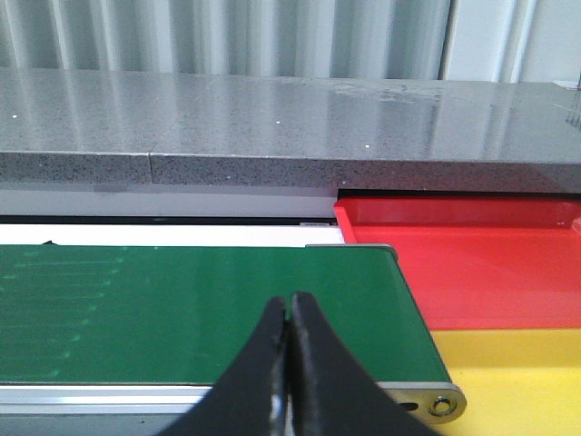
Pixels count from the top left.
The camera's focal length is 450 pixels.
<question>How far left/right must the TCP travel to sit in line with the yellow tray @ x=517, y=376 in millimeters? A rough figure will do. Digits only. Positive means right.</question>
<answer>+170</answer>
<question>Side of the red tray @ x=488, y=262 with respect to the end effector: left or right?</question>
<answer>right</answer>
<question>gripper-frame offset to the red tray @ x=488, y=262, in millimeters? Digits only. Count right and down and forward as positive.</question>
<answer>(+213, +157, +340)</answer>
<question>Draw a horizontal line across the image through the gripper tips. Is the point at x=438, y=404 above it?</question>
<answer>no</answer>
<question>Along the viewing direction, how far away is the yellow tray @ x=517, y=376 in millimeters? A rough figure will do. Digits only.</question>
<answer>343</answer>
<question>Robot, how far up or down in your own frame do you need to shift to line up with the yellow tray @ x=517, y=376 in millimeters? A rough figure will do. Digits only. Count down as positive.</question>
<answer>+170</answer>
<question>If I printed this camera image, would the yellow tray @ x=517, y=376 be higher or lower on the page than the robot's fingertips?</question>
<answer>lower</answer>
